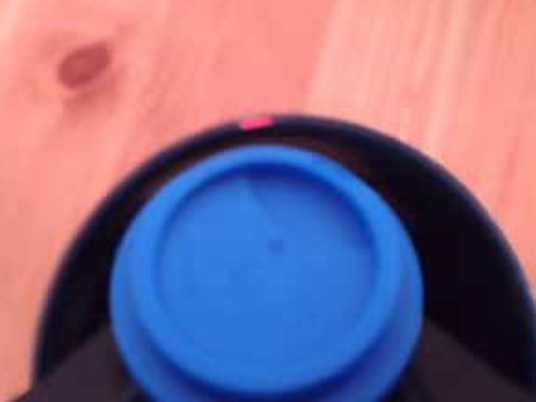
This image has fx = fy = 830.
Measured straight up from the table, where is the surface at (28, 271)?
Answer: About 0.0 centimeters
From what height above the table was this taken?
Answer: About 23.1 centimeters
